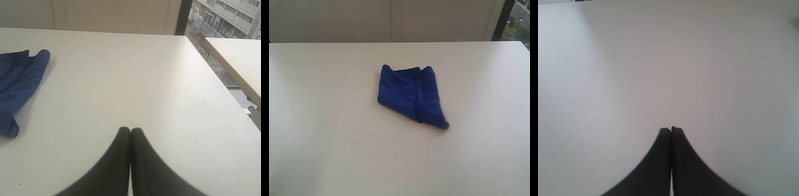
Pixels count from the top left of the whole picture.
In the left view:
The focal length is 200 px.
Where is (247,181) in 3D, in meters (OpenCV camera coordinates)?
(0.156, 0.122, 0.272)

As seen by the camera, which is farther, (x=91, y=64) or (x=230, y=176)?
(x=91, y=64)

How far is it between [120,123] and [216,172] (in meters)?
0.16

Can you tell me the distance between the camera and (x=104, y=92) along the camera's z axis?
0.42 metres

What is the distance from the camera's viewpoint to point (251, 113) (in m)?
0.45

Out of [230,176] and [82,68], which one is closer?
[230,176]

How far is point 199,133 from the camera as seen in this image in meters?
0.34

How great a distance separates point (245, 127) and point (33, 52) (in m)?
0.54

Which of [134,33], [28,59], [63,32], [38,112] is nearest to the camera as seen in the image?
[38,112]

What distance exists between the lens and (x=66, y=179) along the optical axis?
259 mm

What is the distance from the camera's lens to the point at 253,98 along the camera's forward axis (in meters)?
0.46

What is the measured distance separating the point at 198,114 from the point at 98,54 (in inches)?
12.74

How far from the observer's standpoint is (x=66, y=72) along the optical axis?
47.7cm

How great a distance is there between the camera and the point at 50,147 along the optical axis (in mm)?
297

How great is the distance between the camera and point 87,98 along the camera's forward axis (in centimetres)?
39.8

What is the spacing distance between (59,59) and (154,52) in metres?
0.27

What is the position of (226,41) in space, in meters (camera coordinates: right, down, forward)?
(0.343, -0.176, 0.722)
